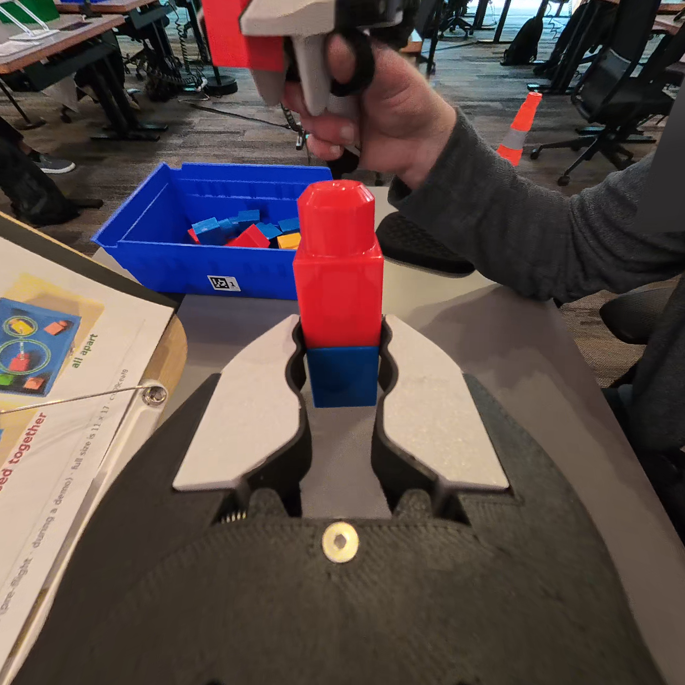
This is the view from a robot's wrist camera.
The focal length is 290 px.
In three-dimensional space, how far apart are the round top stud at 336,220 and the grey table at 500,352? Round it. Say it as you would aloud. Thirty-seven centimetres.
Tell me the distance from the camera to the wooden board at 172,348. Round it. Say it as you would aloud. Twenty centimetres.
Need the closer of the grey table at 500,352 and the dark blue plastic cube-shaped block at 343,376 to the camera. The dark blue plastic cube-shaped block.
Check whether the spot at pixel 479,25 lies at a greater depth than the open blue plastic bin at 159,255. Answer yes or no. Yes.
What's the distance to the spot at pixel 509,328 from the camera position? Round it. Say it as you would aloud. Forty-one centimetres.
